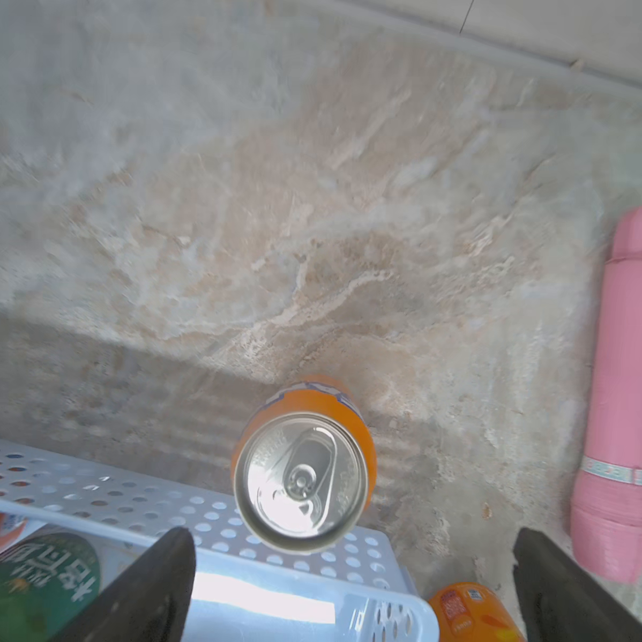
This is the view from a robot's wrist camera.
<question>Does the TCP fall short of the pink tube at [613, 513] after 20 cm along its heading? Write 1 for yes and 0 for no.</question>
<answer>0</answer>
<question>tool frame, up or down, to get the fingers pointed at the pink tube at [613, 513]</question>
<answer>Down</answer>
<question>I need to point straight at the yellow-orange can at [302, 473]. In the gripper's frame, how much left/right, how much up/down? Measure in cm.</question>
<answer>2.2 cm to the left and 2.4 cm down</answer>
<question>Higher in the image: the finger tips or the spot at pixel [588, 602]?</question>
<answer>The finger tips</answer>
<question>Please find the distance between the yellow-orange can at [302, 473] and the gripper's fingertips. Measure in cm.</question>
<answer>Approx. 5.7 cm</answer>
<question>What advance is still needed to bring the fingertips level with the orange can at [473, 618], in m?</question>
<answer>Approx. 0.068 m</answer>
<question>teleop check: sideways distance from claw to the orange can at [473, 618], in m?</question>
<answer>0.075 m to the right</answer>
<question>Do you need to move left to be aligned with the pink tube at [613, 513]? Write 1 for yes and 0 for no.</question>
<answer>0</answer>
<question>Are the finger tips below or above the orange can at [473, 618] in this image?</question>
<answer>Above</answer>
